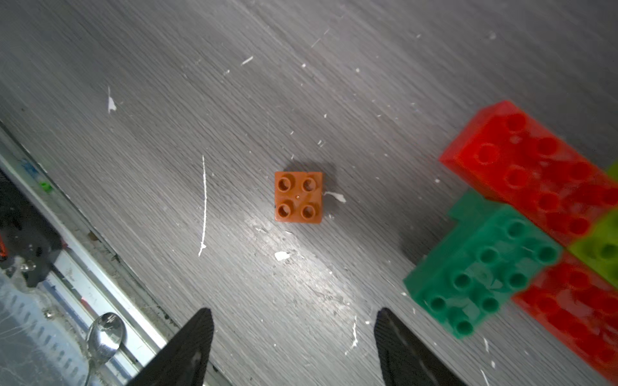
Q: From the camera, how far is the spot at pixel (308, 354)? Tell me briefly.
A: Estimated at 17.4 cm.
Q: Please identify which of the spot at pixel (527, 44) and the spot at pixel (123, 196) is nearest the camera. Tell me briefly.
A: The nearer one is the spot at pixel (527, 44).
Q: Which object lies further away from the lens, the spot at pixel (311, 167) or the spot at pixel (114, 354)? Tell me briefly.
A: Farther: the spot at pixel (114, 354)
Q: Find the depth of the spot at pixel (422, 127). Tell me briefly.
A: The spot at pixel (422, 127) sits about 13.9 cm away.
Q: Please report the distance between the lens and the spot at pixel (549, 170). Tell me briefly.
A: Looks like 9.3 cm.
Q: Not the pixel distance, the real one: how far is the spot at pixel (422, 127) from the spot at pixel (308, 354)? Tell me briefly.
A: Somewhere around 17.9 cm.
